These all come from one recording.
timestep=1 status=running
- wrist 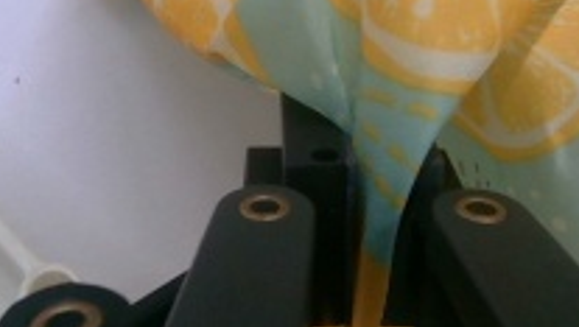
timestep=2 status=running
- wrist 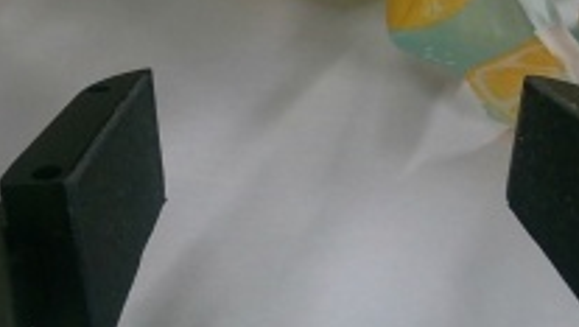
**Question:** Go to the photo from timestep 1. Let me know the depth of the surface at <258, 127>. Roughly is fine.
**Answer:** around 10 inches

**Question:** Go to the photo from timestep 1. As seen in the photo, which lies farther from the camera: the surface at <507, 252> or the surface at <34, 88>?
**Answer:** the surface at <34, 88>

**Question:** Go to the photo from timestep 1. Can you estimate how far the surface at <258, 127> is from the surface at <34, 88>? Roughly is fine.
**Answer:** around 3 inches

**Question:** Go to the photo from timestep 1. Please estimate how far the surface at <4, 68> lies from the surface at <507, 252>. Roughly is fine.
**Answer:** around 9 inches

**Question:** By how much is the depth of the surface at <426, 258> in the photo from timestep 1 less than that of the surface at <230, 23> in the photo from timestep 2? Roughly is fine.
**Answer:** 4 inches

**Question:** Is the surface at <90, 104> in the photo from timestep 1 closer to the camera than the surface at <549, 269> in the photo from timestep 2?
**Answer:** no

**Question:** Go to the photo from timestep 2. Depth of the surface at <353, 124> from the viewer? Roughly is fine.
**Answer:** around 7 inches

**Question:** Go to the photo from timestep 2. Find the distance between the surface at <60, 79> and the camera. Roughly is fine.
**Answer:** around 6 inches

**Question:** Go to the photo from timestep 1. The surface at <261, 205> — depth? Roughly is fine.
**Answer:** around 3 inches

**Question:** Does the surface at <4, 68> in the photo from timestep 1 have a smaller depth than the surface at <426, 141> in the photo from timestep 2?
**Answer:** no

